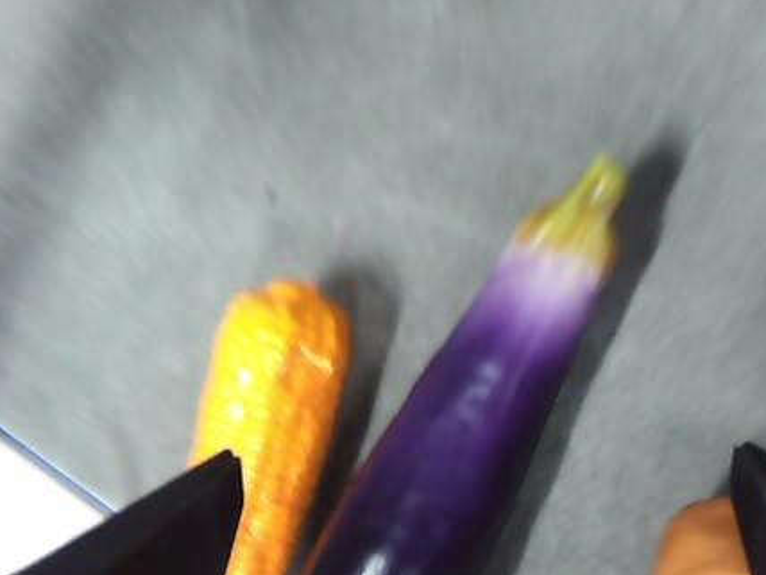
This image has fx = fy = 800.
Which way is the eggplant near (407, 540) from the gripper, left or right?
left
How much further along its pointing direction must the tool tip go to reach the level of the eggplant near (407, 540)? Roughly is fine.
3 inches ahead.
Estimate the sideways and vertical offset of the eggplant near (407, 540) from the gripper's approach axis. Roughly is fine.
It's 1 inch to the left and 3 inches down.
